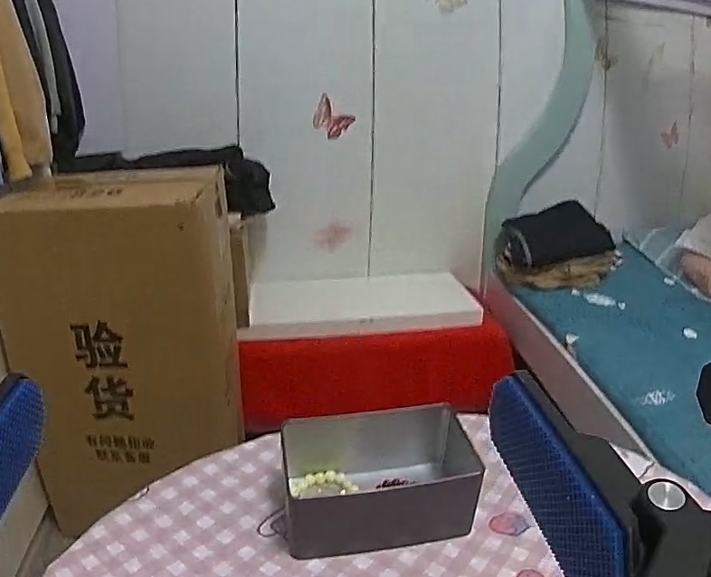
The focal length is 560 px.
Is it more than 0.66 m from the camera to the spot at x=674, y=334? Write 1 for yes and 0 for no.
1
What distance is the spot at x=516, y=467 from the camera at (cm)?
~10.8 cm
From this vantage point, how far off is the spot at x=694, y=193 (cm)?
~186.0 cm
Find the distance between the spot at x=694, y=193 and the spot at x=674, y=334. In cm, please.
~87.6 cm
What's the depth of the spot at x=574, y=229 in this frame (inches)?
~62.4 in
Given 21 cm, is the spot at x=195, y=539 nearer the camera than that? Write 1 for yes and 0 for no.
0
